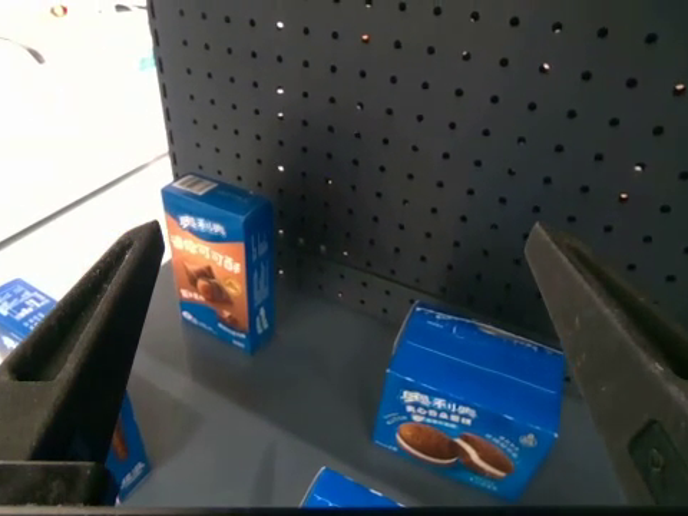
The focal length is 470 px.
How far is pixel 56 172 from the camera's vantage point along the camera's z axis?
6.954 ft

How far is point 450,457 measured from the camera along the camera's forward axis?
350 millimetres

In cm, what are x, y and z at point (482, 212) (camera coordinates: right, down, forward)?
(11.1, -3.6, 38.8)

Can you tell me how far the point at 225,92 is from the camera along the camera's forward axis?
1.420ft

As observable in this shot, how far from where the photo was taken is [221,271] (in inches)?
15.24

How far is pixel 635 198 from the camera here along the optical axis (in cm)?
33.6

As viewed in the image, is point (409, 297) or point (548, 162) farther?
point (409, 297)

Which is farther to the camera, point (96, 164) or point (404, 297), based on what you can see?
point (96, 164)

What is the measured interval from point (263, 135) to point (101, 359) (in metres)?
0.377

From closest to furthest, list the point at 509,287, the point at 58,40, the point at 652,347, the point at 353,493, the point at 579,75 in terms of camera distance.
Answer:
the point at 652,347 < the point at 353,493 < the point at 579,75 < the point at 509,287 < the point at 58,40

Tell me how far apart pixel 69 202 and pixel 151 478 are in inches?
89.44

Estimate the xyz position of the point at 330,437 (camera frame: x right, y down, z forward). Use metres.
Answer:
(-0.011, 0.145, 0.376)

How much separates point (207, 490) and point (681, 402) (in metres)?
0.332

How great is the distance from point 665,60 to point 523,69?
7.7 cm

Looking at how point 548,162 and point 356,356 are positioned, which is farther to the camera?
point 356,356

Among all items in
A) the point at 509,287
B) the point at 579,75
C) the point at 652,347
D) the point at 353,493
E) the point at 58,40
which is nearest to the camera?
the point at 652,347

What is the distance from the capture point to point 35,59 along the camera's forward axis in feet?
6.294

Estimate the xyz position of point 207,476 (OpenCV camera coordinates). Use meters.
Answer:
(-0.102, 0.163, 0.339)

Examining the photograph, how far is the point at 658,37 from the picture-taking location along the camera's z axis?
0.936ft

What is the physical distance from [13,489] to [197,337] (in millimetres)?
403

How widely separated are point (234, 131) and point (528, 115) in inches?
10.29

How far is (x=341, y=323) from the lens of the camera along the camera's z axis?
1.578 feet

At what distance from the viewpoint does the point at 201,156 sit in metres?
0.487
